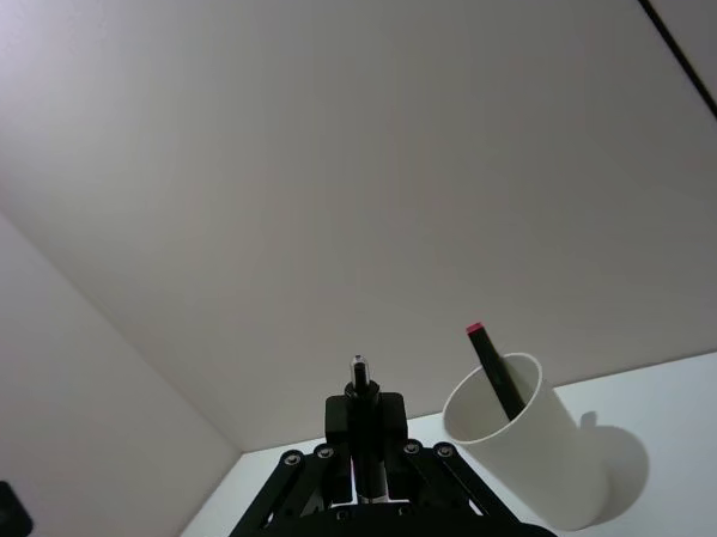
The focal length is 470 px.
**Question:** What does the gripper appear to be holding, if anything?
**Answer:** It appears to be holding a slim, upright black object with a shiny tip, similar to a pen.

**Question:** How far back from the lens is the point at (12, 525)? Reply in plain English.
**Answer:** From the lens, the point at (12, 525) is about 27.8 cm away.

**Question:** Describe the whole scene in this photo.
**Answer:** A black gripper reaches in from the bottom of the view over a white surface, with plain pale walls behind it. To the right stands a white cup with a dark, pen-like stick that has a reddish-pink end leaning inside it. The cup casts a shadow on the surface.

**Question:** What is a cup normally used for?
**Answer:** A cup is normally used for holding drinks.

